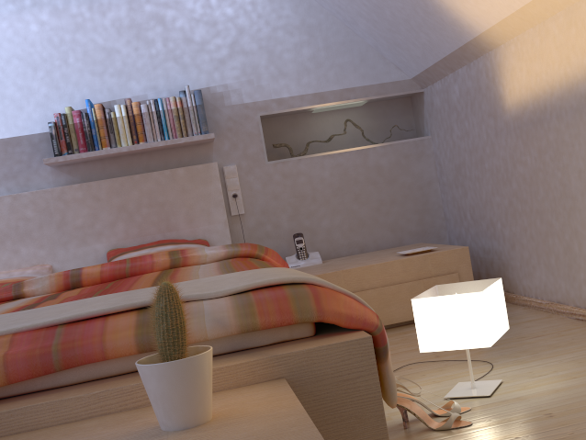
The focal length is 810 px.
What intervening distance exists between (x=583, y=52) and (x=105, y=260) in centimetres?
279

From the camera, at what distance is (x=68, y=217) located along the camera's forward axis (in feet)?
15.0

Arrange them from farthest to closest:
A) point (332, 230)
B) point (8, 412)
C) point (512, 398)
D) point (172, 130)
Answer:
point (332, 230)
point (172, 130)
point (512, 398)
point (8, 412)

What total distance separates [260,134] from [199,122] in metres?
0.41

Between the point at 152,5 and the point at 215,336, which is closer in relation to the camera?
the point at 215,336

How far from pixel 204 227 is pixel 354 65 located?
132 centimetres

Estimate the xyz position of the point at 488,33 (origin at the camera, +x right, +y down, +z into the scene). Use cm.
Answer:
(89, -85, 370)

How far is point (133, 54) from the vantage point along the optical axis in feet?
15.5

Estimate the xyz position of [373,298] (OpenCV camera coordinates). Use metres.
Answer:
(0.39, 0.38, 3.93)

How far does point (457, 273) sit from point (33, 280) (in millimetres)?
1974

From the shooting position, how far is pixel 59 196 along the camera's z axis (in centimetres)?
457

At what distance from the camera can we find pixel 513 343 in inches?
123

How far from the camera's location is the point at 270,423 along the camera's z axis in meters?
1.42

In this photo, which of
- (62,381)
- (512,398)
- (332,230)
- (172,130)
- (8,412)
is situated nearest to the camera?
(8,412)

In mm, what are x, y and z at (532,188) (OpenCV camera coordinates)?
(1081, -142, 3633)

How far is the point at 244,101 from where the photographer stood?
4806 mm

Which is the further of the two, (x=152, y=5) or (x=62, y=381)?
(x=152, y=5)

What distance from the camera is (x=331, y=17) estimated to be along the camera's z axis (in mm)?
4877

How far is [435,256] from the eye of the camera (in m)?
3.99

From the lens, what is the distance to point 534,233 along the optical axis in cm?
369

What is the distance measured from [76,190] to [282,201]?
3.79 feet

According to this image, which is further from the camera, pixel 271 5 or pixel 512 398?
pixel 271 5

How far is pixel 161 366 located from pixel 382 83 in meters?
3.70
